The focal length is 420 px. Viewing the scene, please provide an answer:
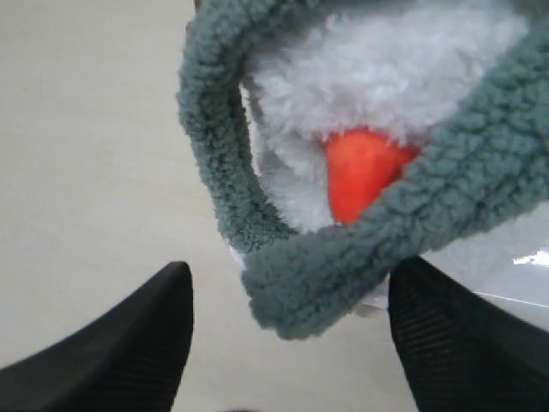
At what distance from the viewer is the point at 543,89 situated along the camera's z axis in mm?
89

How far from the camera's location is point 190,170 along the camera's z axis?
34.7 cm

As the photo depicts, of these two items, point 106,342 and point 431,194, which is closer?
point 106,342

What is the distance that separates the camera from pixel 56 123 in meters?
0.43

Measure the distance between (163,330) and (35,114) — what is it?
43.4 cm

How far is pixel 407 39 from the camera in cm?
9.8

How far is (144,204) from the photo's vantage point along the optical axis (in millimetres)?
357

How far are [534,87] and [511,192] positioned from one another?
0.078 ft

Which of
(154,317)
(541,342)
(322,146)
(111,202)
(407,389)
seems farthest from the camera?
(111,202)

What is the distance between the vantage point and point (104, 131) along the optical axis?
0.40 m

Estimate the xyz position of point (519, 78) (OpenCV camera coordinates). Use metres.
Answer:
(0.051, -0.023, 0.089)

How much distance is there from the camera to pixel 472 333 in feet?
0.24

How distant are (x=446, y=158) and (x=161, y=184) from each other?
0.29 meters

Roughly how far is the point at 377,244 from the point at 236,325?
0.22 meters

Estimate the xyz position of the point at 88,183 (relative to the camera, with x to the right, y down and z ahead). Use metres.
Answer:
(-0.170, -0.005, 0.391)

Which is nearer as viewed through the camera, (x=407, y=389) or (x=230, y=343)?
(x=407, y=389)

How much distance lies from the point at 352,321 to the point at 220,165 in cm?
14.7

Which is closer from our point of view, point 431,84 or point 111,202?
point 431,84

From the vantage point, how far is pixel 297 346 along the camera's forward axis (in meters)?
0.27

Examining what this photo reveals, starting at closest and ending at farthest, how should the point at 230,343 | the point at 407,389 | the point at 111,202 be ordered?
the point at 407,389 → the point at 230,343 → the point at 111,202

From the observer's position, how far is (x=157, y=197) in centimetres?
35.4

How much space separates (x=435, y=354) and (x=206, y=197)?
26.1 centimetres

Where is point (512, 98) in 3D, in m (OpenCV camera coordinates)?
(0.051, -0.019, 0.091)
